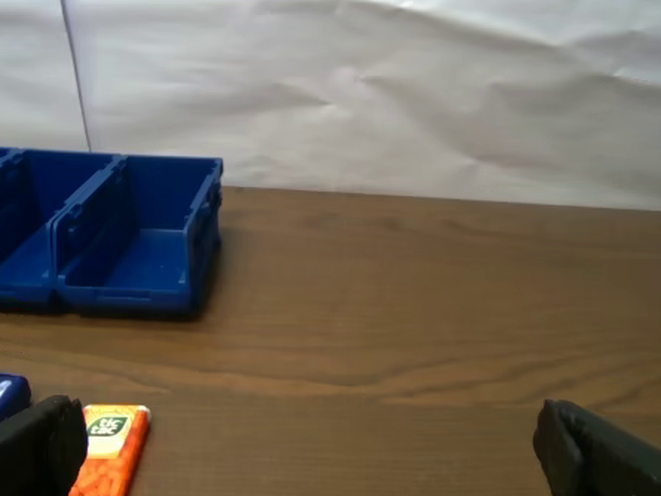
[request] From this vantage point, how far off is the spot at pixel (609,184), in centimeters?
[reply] 61.1
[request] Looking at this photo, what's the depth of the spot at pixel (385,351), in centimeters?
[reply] 36.7
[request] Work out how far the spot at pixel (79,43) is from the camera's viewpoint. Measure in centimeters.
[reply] 51.1
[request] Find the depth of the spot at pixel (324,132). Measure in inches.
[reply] 22.2
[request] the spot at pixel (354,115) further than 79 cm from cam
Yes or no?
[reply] No
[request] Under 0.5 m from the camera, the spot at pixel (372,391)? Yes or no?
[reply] Yes
